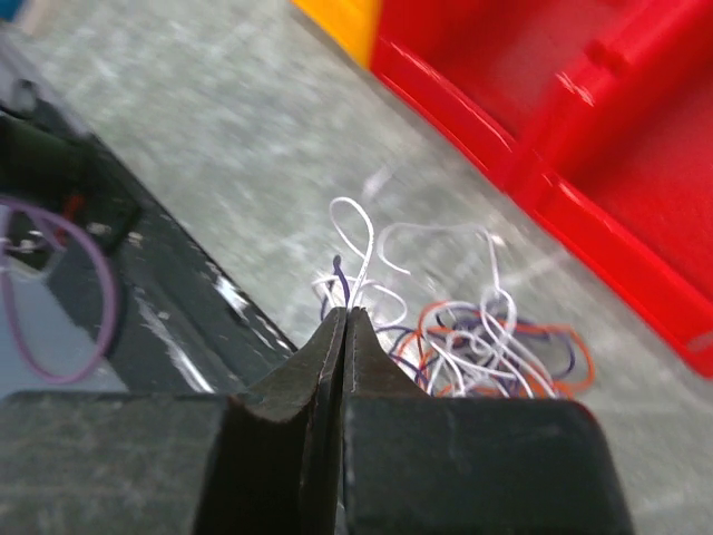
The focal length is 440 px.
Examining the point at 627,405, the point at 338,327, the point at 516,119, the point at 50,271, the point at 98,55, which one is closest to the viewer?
the point at 338,327

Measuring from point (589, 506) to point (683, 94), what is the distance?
0.273 metres

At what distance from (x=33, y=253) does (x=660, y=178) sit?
492 mm

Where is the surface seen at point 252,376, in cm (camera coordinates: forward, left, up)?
(29.8, 7.7, -7.5)

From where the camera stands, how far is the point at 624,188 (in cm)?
23.2

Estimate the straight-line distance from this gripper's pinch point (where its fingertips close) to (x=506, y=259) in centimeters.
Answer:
13.4

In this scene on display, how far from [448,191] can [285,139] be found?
0.130m

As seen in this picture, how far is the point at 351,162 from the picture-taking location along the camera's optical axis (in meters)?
0.298

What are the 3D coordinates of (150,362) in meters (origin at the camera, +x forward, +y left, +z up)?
(0.327, 0.162, -0.073)

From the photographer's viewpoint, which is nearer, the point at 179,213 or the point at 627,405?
the point at 627,405

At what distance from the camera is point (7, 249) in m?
0.414

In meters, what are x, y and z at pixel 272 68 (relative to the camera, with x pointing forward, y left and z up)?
(0.338, 0.072, 0.153)

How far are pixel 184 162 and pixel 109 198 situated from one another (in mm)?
75

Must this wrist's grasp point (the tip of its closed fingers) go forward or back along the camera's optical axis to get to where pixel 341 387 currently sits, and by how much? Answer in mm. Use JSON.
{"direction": "back", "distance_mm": 60}

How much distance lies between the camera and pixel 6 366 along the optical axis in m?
0.388

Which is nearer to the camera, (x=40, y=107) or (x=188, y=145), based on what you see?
(x=188, y=145)

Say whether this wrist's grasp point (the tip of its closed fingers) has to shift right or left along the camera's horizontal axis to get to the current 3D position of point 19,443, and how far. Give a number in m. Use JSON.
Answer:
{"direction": "left", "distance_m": 0.020}

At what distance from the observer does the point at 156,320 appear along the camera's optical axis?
0.333 meters

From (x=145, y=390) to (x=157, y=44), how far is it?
30.2 cm

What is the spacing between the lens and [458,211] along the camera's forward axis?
0.870 feet

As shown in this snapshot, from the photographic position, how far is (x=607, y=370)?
223 millimetres

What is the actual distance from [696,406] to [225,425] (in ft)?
0.814

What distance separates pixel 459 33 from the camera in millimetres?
281

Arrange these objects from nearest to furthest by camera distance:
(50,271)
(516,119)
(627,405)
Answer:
(627,405), (516,119), (50,271)

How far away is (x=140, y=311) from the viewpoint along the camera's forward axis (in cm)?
34.0

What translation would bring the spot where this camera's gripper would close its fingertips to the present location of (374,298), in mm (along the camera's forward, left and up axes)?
(127, -11, -2)

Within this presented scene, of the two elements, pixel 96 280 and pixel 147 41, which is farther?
pixel 147 41
